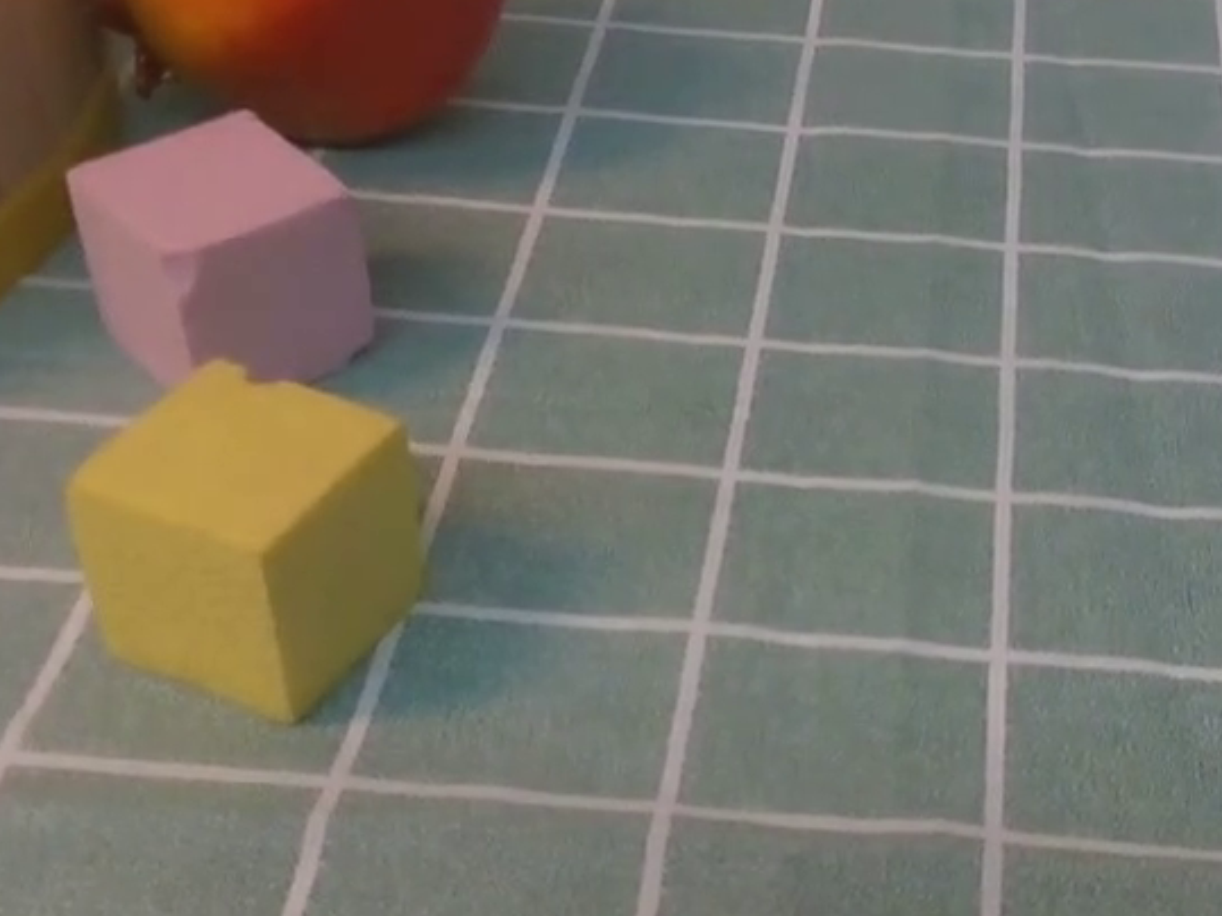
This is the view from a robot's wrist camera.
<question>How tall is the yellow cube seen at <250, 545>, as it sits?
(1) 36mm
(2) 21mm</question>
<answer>(1) 36mm</answer>
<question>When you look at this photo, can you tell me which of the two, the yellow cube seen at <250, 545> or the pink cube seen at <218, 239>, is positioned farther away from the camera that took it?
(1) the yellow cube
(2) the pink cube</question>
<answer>(2) the pink cube</answer>
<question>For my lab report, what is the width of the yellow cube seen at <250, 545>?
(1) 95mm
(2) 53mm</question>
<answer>(2) 53mm</answer>
